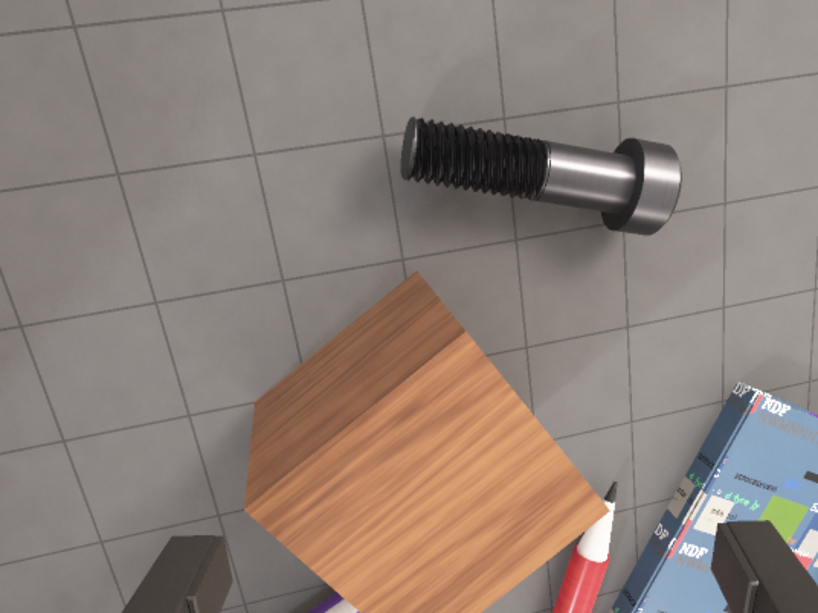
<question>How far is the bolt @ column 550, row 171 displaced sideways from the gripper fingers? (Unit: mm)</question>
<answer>21 millimeters right</answer>
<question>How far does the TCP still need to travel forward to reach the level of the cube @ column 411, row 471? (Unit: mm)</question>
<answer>8 millimeters</answer>
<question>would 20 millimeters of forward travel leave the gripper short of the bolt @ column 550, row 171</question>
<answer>Yes</answer>
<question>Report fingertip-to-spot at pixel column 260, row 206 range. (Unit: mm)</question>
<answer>103 millimeters</answer>
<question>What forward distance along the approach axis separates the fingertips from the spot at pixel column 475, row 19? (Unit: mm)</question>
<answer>80 millimeters</answer>
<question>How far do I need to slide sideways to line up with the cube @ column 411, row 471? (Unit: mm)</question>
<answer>13 millimeters left</answer>
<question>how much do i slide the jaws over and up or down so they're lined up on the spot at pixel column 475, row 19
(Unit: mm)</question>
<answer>2 millimeters right; 106 millimeters up</answer>
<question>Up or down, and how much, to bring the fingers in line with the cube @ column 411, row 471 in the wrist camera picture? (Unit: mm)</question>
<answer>15 millimeters up</answer>
